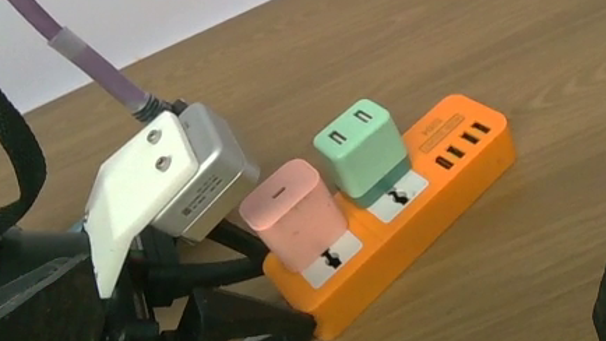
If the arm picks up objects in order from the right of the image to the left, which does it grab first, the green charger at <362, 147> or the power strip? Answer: The power strip.
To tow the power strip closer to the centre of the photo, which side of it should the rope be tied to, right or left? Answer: Left.
